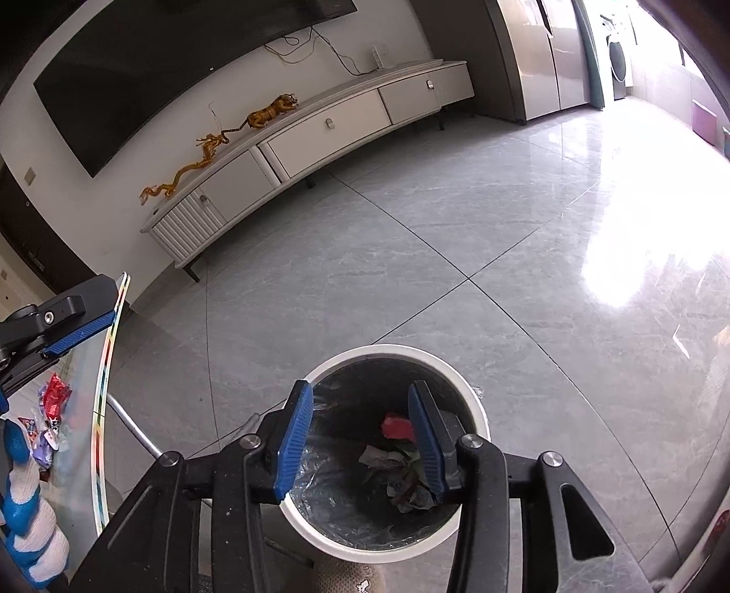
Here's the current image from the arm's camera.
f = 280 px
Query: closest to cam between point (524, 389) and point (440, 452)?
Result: point (440, 452)
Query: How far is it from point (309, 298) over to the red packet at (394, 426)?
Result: about 20.5 inches
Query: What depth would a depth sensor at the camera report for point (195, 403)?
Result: about 30.5 inches
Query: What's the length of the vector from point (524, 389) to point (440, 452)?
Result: about 20.0 inches
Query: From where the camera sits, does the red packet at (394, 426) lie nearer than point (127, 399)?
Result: yes
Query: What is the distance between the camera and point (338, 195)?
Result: about 44.6 inches
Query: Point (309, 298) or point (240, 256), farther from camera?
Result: point (240, 256)
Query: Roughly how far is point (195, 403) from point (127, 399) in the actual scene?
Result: about 25.0 inches
